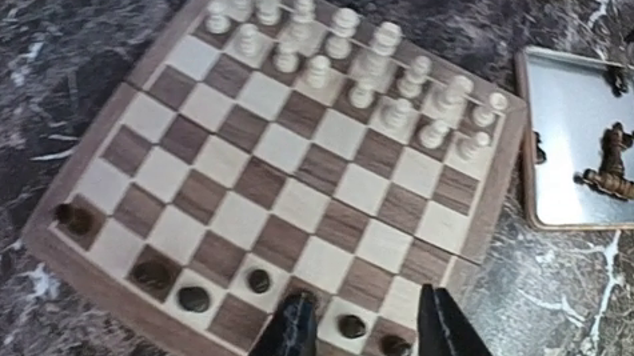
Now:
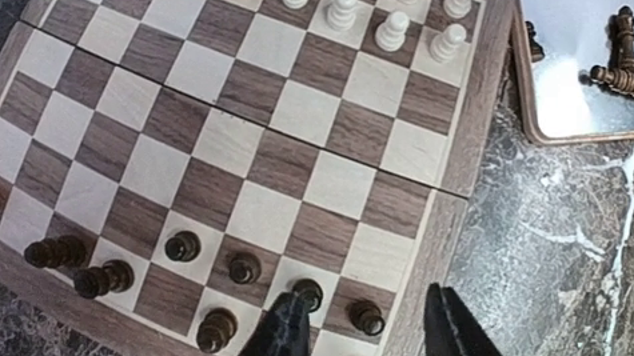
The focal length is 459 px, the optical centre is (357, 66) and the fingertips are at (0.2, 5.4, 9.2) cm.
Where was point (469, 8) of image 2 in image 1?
[492, 120]
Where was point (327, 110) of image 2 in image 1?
[379, 188]
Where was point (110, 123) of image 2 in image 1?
[203, 178]
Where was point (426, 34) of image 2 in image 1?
[458, 137]
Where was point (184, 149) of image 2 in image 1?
[264, 206]
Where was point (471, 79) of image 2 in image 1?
[489, 174]
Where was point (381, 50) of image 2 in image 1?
[422, 146]
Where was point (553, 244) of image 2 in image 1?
[542, 309]
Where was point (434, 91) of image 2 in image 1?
[460, 181]
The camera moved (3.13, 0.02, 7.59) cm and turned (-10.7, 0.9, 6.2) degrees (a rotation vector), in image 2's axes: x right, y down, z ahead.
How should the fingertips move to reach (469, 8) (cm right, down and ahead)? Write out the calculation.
In image 1: (492, 120)
Lens distortion: too large to triangulate
Depth ≈ 26.7 cm
Right of the camera ≈ 6.7 cm
Down from the camera ≈ -3.5 cm
From the fingertips = (right, down, depth) - fingertips = (6.7, -3.5, 26.7) - (0.2, 5.4, 9.2) = (6.5, -8.9, 17.5) cm
Between the fingers? no
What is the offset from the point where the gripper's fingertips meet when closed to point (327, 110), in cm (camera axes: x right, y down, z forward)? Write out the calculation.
In image 1: (379, 188)
Lens distortion: small
With the camera's turn undone = (379, 188) rotated by (10.7, -0.9, -6.2) degrees = (379, 97)
Parallax in x = 379 - 327 = 52 px
Pixels from centre = 379 - 357 = 22 px
Depth = (focal length × move right - pixels from centre × move ahead) / parallax = (459 × 3.13 - 22 × 7.59) / 52 = (1436.67 - 166.98) / 52 = 1269.69 / 52 = 24.4 cm
Right of the camera = (x - centre x) × depth / focal length = (327 - 357) × 24.4 / 459 = -1.6 cm
Down from the camera = (y - centre y) × depth / focal length = (110 - 66) × 24.4 / 459 = 2.3 cm
From the fingertips = (right, down, depth) - fingertips = (-1.6, 2.3, 24.4) - (0.2, 5.4, 9.2) = (-1.8, -3.1, 15.2) cm
Between the fingers? no
